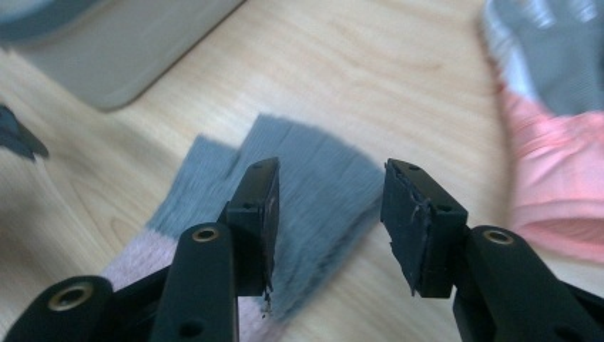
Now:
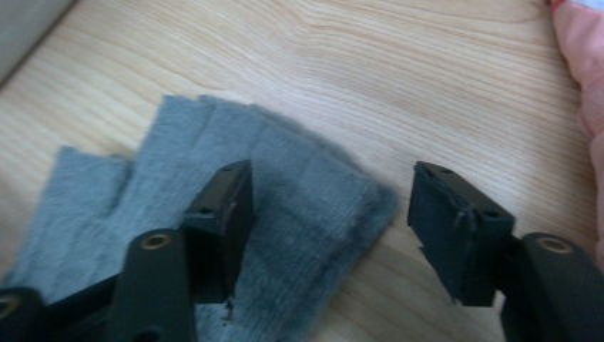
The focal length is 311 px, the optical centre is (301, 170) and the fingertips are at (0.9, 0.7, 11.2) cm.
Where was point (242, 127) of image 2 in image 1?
[310, 137]
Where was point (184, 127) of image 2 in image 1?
[273, 133]
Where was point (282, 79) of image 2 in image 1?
[332, 112]
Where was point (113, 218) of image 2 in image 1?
[229, 182]
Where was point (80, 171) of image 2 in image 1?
[209, 151]
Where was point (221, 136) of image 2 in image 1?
[297, 141]
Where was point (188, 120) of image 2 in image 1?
[275, 129]
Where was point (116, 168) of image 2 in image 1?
[230, 152]
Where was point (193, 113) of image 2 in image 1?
[279, 125]
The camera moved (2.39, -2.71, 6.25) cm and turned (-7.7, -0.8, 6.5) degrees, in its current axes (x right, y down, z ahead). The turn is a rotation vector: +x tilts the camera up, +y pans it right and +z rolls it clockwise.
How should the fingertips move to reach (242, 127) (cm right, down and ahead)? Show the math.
Match in image 1: (310, 137)
Lens distortion: small
With the camera's turn undone = (310, 137) rotated by (7.7, 0.8, -6.5) degrees = (308, 93)
Parallax in x = 308 - 242 = 66 px
Pixels from centre = 308 - 301 = 7 px
Depth = (focal length * move right - pixels from centre * move ahead) / parallax = (311 * 2.39 - 7 * 6.25) / 66 = (743.29 - 43.75) / 66 = 699.54 / 66 = 10.6 cm
Right of the camera = (x - centre x) * depth / focal length = (242 - 301) * 10.6 / 311 = -2.0 cm
Down from the camera = (y - centre y) * depth / focal length = (127 - 170) * 10.6 / 311 = -1.5 cm
From the fingertips = (right, down, depth) - fingertips = (-2.0, -1.5, 10.6) - (0.9, 0.7, 11.2) = (-2.9, -2.2, -0.6) cm
If I closed now, would that point be between the fingertips? no
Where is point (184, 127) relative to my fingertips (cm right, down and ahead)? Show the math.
Match in image 1: (273, 133)
Lens distortion: small
With the camera's turn undone = (273, 133) rotated by (7.7, 0.8, -6.5) degrees = (270, 93)
Parallax in x = 270 - 184 = 86 px
Pixels from centre = 270 - 301 = -31 px
Depth = (focal length * move right - pixels from centre * move ahead) / parallax = (311 * 2.39 - (-31) * 6.25) / 86 = (743.29 - (-193.75)) / 86 = 937.04 / 86 = 10.9 cm
Right of the camera = (x - centre x) * depth / focal length = (184 - 301) * 10.9 / 311 = -4.1 cm
Down from the camera = (y - centre y) * depth / focal length = (127 - 170) * 10.9 / 311 = -1.5 cm
From the fingertips = (right, down, depth) - fingertips = (-4.1, -1.5, 10.9) - (0.9, 0.7, 11.2) = (-5.0, -2.2, -0.3) cm
If I closed now, would that point be between the fingertips? no
